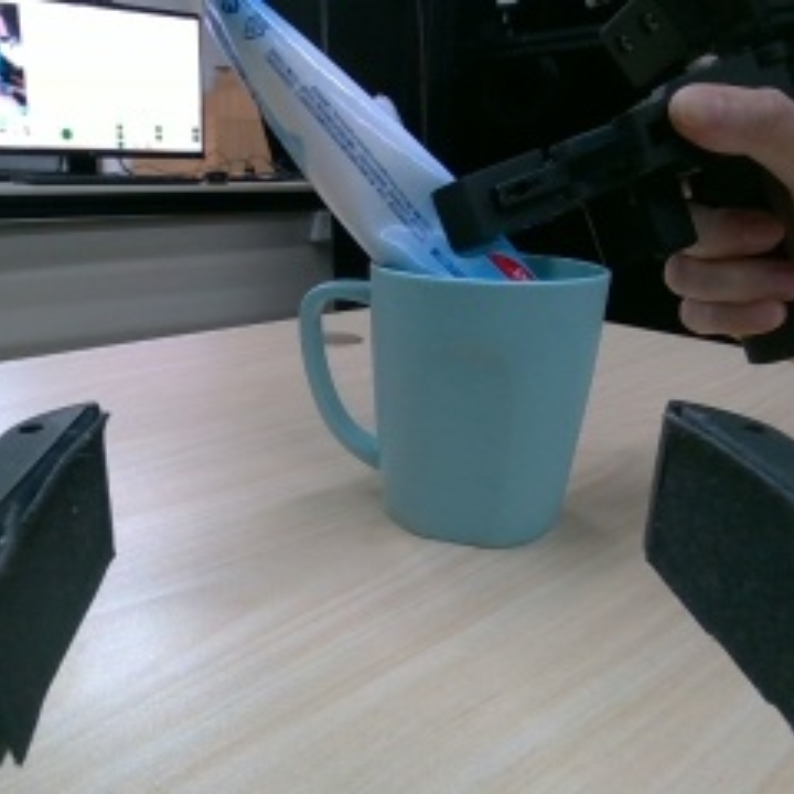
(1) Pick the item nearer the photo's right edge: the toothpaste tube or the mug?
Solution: the mug
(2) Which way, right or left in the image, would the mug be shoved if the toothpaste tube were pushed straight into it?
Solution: right
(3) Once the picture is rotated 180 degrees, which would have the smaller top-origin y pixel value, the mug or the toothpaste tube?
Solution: the mug
